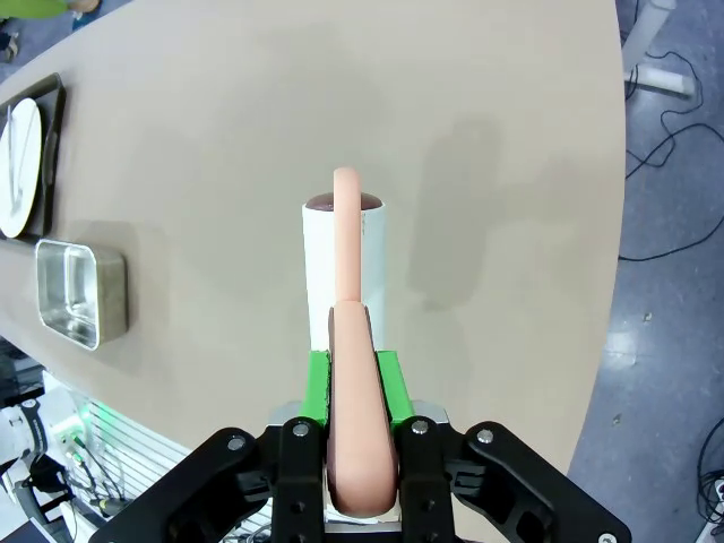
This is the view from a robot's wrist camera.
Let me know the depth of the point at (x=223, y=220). Roughly 15.4 inches from the viewpoint.
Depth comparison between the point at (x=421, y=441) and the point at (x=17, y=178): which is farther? My answer is the point at (x=17, y=178).
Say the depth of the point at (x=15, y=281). That's 23.6 inches.
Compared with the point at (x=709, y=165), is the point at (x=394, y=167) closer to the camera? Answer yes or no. yes
